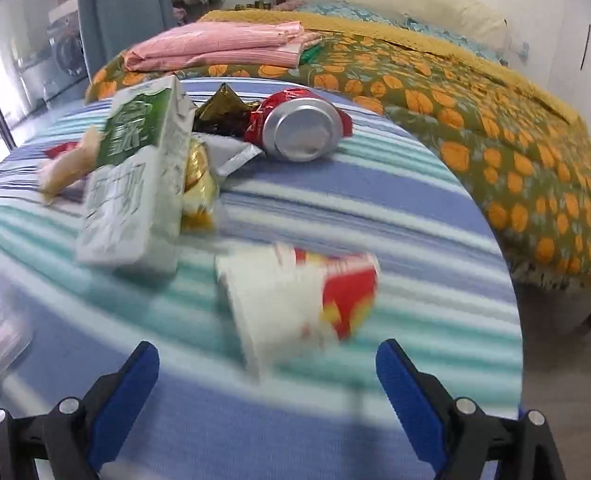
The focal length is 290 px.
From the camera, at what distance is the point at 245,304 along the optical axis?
0.120 meters

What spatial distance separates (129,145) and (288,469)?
18.0cm

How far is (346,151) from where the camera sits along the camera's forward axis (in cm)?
26.5

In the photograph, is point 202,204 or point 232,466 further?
point 202,204

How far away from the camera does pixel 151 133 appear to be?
0.134 m

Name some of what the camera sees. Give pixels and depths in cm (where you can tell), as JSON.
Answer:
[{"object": "crumpled red-and-white paper cup", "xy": [299, 302], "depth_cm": 12.7}, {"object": "red can", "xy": [303, 124], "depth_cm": 21.1}, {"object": "orange-patterned cover", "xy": [523, 148]}]

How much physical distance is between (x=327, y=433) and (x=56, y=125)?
53.5 centimetres

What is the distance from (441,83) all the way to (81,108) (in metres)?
0.708

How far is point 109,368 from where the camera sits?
11.4 cm

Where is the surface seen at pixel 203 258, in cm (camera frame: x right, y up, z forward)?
(-5.5, -1.1, 16.8)

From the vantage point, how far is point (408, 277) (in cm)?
17.1

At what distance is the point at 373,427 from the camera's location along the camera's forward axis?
11.0cm

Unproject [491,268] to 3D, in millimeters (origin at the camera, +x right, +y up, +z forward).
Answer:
(153, -17, 185)

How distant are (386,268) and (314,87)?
34.7 cm

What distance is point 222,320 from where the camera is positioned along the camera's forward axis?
5.57 inches

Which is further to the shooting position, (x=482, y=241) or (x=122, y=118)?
(x=482, y=241)

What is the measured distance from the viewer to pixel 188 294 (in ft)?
0.491

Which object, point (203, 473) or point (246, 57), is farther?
point (246, 57)
